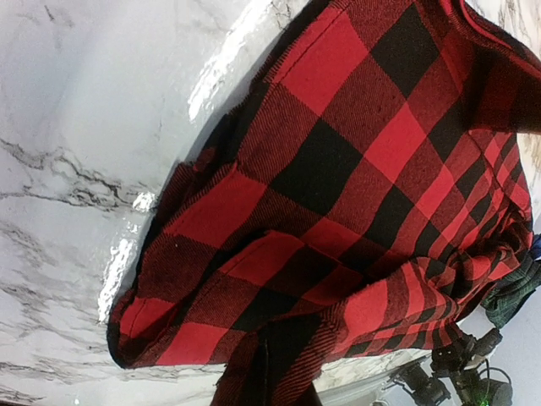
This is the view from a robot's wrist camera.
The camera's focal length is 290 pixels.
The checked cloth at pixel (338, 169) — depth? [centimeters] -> ~14cm
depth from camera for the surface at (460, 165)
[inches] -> ~8in
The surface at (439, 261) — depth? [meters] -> ~0.26m
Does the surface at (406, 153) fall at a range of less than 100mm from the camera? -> no
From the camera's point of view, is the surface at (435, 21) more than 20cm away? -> no
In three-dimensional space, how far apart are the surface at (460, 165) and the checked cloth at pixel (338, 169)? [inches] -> ~5in
